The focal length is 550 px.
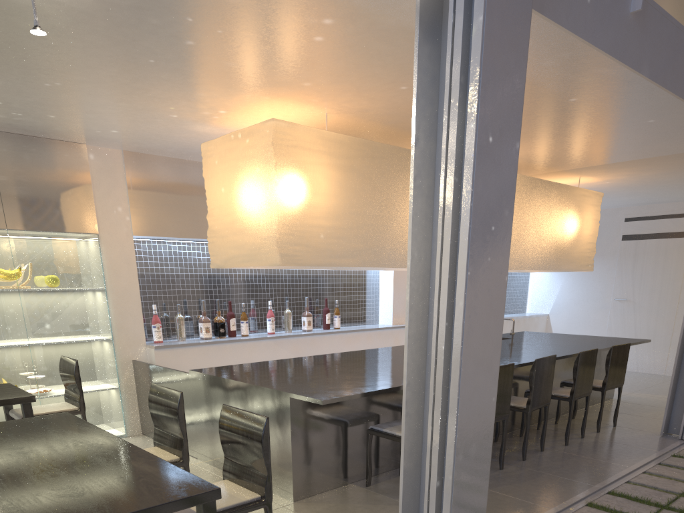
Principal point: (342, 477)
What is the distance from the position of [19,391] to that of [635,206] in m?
4.38

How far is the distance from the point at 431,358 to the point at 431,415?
149 millimetres

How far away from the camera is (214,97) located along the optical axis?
5.46ft

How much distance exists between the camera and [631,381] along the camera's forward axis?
13.2ft

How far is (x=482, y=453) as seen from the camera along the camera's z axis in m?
1.29

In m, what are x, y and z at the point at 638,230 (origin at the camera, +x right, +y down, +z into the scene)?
(2.26, -1.88, 4.18)

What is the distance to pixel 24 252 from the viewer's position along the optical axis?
2.17 meters

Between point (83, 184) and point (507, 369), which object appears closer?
point (507, 369)

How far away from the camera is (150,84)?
1554 millimetres

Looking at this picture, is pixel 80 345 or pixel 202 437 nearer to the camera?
pixel 202 437

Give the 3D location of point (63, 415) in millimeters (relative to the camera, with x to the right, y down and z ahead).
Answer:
(-850, -190, 1674)

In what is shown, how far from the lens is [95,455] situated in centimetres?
128

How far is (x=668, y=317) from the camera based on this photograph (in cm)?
416

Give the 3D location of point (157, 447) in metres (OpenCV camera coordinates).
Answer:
(-0.56, -0.09, 1.68)

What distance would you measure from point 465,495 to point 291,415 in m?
0.69

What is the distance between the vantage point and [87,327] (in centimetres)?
239

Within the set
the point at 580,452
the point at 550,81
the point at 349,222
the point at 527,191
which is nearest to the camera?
the point at 550,81

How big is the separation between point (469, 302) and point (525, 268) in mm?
1910

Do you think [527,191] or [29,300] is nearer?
[29,300]

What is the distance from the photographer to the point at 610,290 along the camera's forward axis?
443 centimetres

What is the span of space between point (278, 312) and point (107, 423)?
1194 mm

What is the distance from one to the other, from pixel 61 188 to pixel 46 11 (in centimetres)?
120

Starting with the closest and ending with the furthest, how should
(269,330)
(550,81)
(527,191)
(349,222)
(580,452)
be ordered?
(550,81), (349,222), (580,452), (527,191), (269,330)
